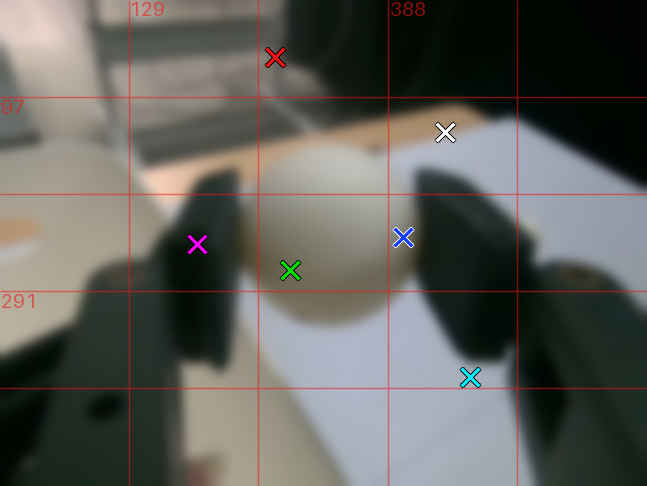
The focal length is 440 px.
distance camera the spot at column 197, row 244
approximately 77 mm
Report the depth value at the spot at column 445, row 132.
approximately 680 mm
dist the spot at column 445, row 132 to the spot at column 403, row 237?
approximately 625 mm
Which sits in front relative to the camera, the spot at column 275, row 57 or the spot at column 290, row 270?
the spot at column 290, row 270
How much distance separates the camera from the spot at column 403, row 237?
approximately 101 mm
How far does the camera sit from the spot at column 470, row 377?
approximately 324 mm
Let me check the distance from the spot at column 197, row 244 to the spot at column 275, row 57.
approximately 2115 mm
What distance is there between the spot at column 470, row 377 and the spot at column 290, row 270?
approximately 269 mm
